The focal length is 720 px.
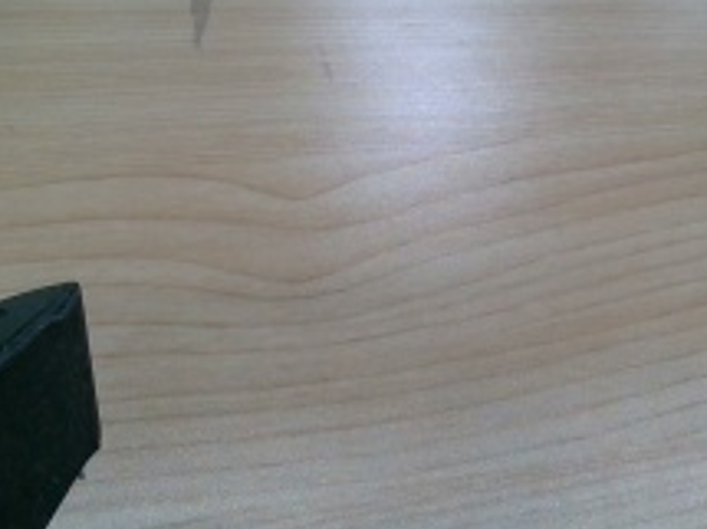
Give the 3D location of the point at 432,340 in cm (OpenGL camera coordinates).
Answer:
(1.6, -1.5, -14.1)

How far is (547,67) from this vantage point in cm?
20.7

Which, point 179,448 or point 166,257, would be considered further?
point 166,257

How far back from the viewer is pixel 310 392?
13.2 cm

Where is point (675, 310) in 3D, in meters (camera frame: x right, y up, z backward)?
(0.068, -0.010, -0.149)

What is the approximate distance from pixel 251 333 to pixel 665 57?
15.4cm

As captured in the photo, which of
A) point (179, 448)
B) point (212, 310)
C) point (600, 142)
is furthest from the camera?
point (600, 142)

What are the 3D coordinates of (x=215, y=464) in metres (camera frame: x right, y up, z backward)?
(-0.024, -0.035, -0.122)

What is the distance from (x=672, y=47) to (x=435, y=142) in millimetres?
91

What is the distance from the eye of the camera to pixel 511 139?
184mm

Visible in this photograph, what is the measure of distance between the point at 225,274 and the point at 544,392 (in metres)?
0.07

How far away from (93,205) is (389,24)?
0.351 feet

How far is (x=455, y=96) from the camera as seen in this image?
0.641 feet

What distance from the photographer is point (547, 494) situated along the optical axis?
0.12 m

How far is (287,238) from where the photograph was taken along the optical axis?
158mm

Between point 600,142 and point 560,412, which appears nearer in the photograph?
point 560,412

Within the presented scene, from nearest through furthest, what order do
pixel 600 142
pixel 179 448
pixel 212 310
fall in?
pixel 179 448
pixel 212 310
pixel 600 142

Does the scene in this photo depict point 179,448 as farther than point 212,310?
No

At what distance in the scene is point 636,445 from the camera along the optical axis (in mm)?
127

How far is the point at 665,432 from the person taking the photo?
12.9cm

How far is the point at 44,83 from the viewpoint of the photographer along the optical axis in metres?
0.19

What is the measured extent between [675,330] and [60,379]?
11.9 cm

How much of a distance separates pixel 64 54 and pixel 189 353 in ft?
0.36
